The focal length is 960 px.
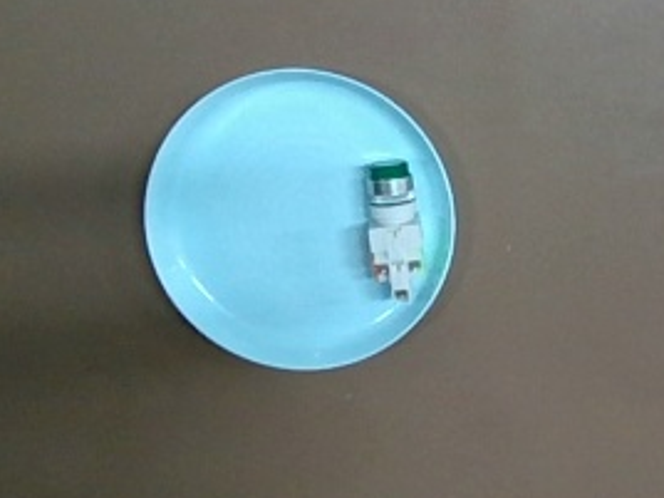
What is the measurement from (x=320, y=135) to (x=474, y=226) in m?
0.108

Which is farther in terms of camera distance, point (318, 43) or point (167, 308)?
point (167, 308)

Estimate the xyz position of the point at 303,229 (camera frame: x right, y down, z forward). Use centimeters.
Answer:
(-1.6, -1.3, 59.3)

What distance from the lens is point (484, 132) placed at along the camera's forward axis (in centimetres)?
56.8

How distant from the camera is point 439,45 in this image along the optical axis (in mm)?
559

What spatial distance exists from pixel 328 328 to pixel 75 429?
180 millimetres

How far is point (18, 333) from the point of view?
0.642 meters

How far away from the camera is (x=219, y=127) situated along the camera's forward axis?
58.4 centimetres

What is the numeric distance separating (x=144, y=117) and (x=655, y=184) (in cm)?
31.0

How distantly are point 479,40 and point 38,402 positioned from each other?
0.362m

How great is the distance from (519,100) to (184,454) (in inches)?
12.31

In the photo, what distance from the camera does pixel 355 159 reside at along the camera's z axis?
0.578 m

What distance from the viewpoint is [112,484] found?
66.1 cm

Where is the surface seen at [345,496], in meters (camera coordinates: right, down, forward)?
(0.011, 0.161, 0.642)

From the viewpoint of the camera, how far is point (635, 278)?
22.78 inches

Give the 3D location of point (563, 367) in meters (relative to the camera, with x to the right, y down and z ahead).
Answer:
(0.147, 0.075, 0.600)

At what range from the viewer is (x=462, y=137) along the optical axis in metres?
0.571

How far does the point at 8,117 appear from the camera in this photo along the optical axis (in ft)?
1.986

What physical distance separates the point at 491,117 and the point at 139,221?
0.224 metres
